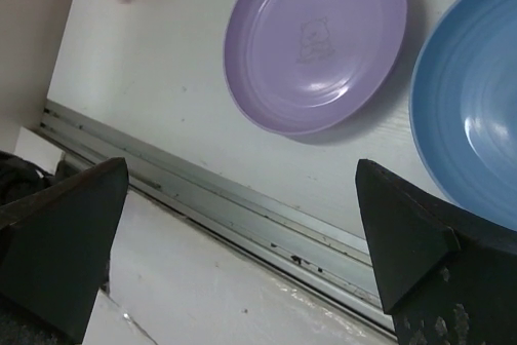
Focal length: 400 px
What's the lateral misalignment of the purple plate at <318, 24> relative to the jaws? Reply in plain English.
Looks like 6.6 cm right.
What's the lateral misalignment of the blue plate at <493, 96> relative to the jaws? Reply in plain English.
Looks like 17.7 cm right.
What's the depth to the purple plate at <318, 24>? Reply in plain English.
I'd say 39.5 cm.
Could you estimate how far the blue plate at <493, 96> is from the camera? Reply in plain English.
It's about 28.7 cm away.
